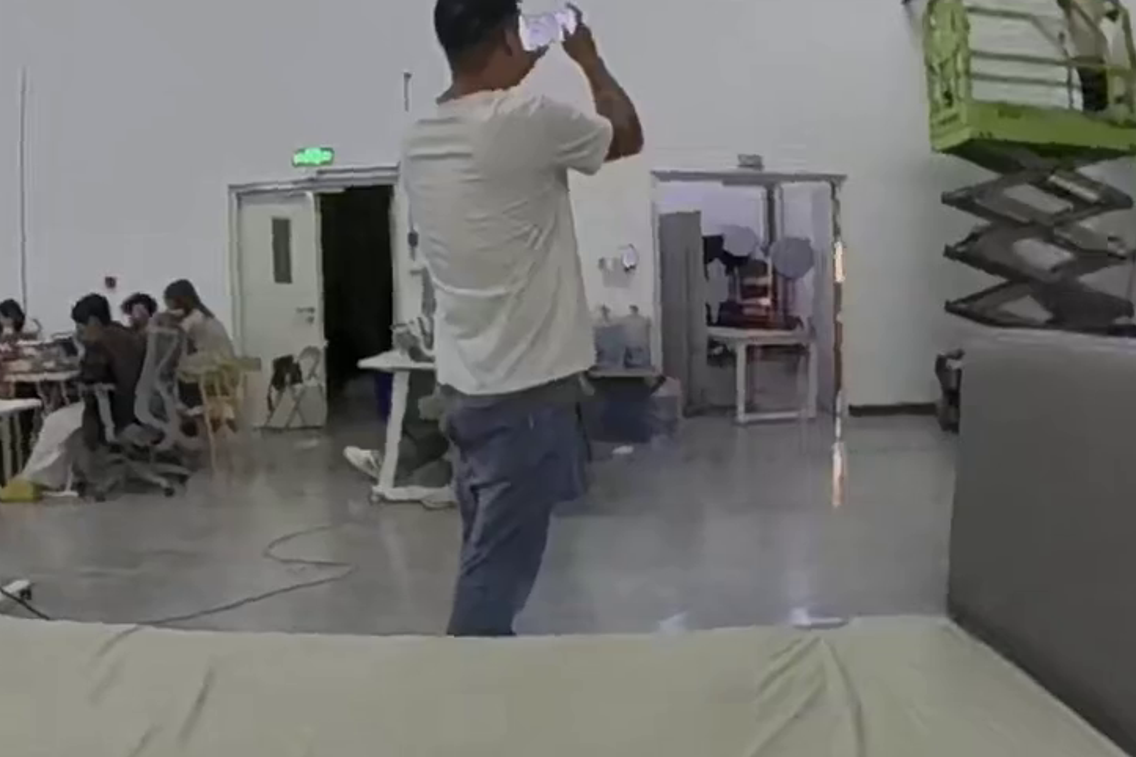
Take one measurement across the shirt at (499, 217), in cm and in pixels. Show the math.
True span ~ 64.5 cm
Endpoints: (486, 394), (510, 90)
Span in the image = sqrt((510 - 486)**2 + (394 - 90)**2) = 305 px
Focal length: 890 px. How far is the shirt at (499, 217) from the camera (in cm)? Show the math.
Depth = focal length * true span / span in the image = 890 * 64.5 / 305 = 188.2 cm
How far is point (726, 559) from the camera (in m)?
3.522
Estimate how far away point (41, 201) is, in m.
7.218
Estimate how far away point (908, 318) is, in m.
7.091
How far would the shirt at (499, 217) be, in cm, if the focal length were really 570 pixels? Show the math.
Depth = focal length * true span / span in the image = 570 * 64.5 / 305 = 120.5 cm
